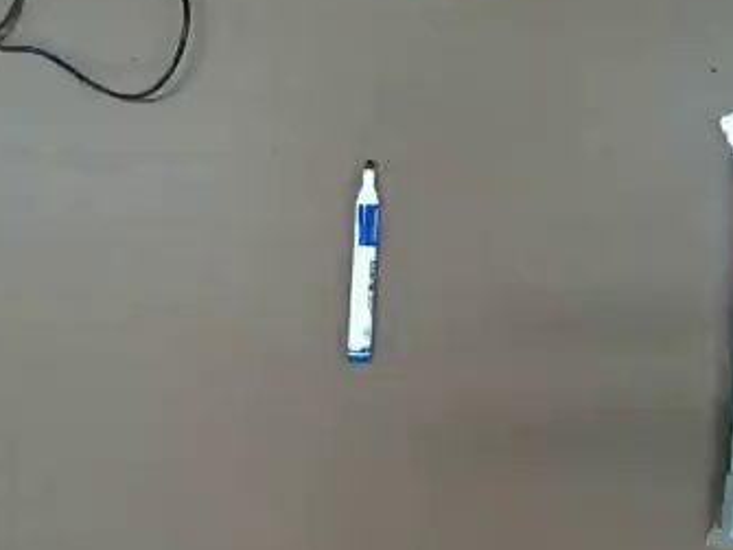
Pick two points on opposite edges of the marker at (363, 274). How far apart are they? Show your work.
Real size ≈ 13.6 cm
Edges: (359, 362), (370, 163)
Apparent size = √((370 − 359)² + (362 − 163)²) = 199 px
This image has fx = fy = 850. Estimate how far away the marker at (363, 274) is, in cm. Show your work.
Depth = focal length × real size ÷ apparent size = 850 × 13.6 ÷ 199 = 58.1 cm
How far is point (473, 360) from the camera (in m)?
0.593
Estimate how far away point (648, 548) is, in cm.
60.6
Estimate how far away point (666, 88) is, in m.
0.567
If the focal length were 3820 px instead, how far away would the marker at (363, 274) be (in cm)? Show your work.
Depth = focal length × real size ÷ apparent size = 3820 × 13.6 ÷ 199 = 261.1 cm
